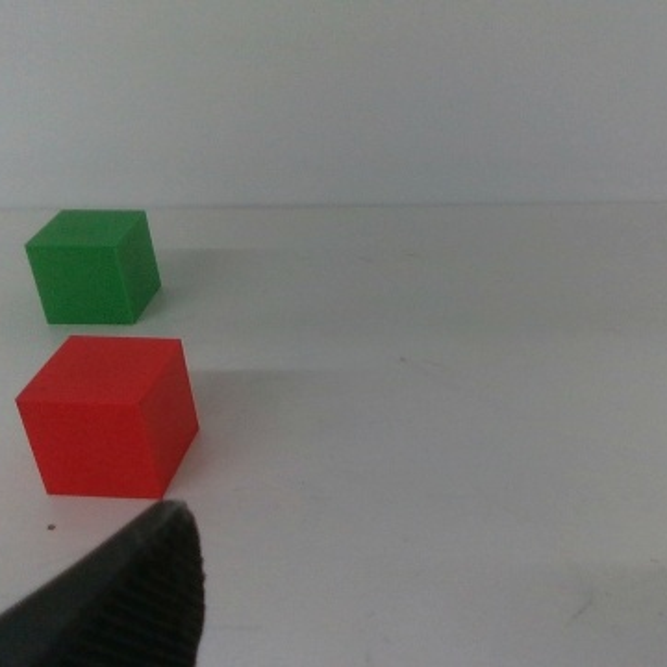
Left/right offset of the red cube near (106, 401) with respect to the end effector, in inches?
5.2 in to the left.
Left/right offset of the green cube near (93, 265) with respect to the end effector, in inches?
7.4 in to the left.
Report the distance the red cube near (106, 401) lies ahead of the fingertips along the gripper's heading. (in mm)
Around 212 mm to go.
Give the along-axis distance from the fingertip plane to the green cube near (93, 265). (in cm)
About 35.8 cm, forward only.
